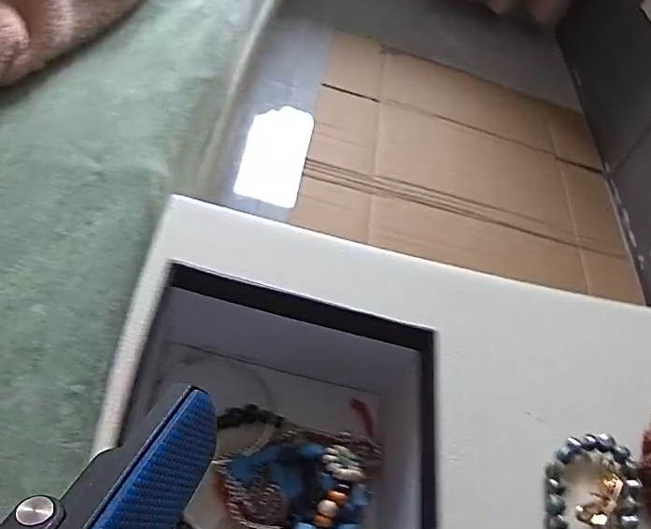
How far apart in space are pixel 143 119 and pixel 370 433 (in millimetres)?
221

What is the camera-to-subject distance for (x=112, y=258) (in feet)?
0.891

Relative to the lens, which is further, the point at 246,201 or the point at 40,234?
the point at 246,201

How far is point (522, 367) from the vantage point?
29.0 centimetres

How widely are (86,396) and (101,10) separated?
260 mm

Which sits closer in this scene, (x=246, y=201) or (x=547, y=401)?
(x=547, y=401)

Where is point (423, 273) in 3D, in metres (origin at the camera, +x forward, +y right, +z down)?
(0.313, 0.054, 0.005)

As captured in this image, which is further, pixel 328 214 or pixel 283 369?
pixel 328 214

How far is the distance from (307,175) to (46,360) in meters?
0.780

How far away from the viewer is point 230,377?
244mm

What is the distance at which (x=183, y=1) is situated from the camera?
0.418m

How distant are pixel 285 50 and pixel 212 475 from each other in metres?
1.113

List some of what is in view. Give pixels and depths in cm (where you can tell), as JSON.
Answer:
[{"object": "green bed", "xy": [73, 166], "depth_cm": 29.0}, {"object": "black box", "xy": [424, 466], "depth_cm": 18.9}, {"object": "grey bead bracelet", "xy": [555, 507]}]

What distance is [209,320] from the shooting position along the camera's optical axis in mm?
226

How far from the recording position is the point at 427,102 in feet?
3.963

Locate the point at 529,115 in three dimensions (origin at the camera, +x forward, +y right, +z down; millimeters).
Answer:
(1292, 485, -360)

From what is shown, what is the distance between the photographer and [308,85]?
113.4 centimetres

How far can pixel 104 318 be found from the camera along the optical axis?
253mm
